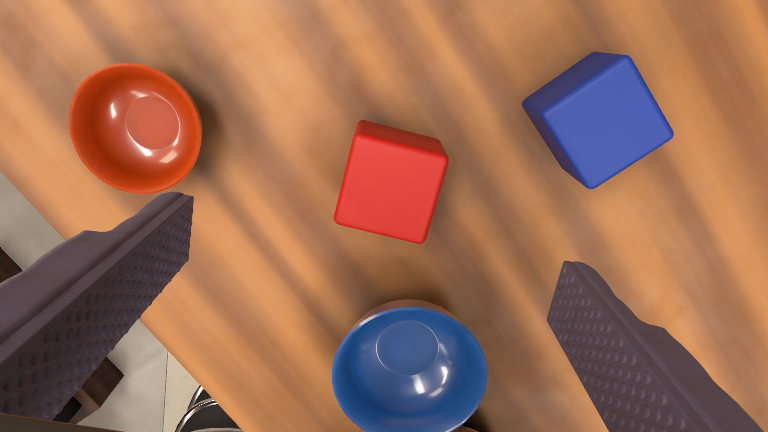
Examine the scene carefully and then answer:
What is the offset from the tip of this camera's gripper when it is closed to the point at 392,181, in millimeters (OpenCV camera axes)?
(8, -35, 123)

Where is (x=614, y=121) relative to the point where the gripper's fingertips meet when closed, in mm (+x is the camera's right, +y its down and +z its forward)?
(127, -66, 113)

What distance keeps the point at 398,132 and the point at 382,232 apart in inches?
2.50

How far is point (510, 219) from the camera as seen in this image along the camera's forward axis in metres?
0.40

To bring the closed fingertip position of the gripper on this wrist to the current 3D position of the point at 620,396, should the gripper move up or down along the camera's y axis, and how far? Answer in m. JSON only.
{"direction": "down", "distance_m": 0.031}

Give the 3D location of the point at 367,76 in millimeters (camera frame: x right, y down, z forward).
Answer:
(-10, -86, 368)

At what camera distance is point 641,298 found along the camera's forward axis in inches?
16.25

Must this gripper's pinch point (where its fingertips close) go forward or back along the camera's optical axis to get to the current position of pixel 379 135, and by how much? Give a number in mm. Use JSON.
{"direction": "forward", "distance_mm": 125}

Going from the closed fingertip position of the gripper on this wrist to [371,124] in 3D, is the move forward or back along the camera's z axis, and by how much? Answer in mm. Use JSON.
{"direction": "forward", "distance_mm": 154}

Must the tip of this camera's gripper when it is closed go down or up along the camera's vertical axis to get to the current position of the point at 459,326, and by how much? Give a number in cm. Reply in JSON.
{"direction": "down", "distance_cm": 5.3}

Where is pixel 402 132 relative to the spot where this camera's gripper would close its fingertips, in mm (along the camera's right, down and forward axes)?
(14, -66, 156)

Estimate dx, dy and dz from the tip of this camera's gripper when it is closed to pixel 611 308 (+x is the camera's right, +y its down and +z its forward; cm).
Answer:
(6.9, 1.1, -3.5)

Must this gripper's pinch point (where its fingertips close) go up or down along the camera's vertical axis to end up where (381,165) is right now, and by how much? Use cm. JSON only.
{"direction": "up", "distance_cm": 4.3}

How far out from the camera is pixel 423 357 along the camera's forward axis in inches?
16.49

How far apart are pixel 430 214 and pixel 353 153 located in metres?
0.06

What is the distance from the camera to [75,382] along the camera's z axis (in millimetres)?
130

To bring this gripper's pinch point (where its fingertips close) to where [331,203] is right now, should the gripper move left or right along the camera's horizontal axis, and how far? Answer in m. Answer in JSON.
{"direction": "left", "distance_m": 0.032}

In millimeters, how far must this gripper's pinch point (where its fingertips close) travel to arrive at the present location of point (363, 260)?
198

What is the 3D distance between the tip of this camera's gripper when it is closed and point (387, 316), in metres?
0.20

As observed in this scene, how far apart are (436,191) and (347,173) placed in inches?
2.00
